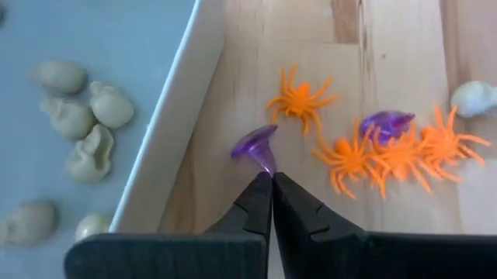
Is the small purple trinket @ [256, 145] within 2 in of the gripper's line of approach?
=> Yes
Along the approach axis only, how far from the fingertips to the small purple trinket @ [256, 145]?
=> Approx. 9 mm
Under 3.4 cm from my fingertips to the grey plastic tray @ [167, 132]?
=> No
